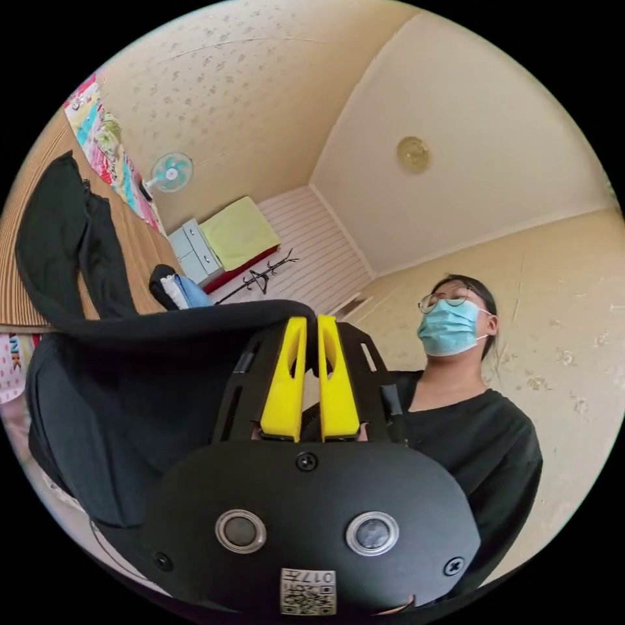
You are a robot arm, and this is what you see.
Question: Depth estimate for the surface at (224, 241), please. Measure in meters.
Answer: 2.18

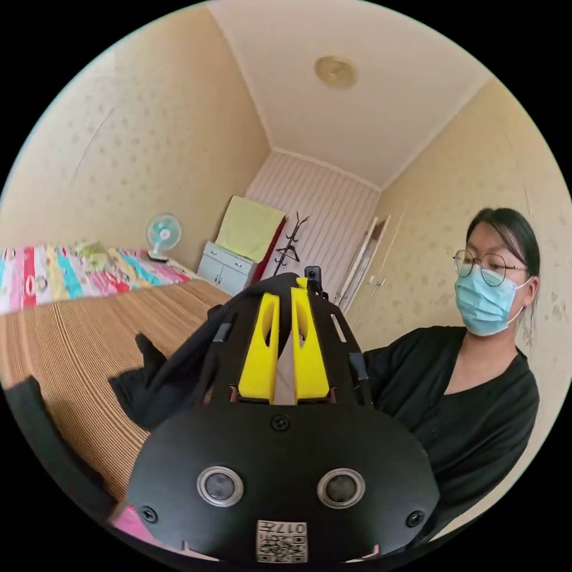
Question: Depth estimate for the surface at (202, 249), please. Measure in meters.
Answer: 2.35

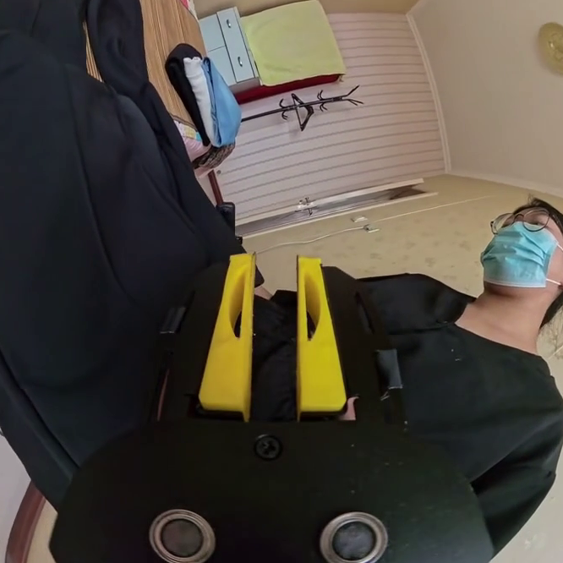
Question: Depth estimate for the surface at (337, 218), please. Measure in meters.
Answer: 1.77

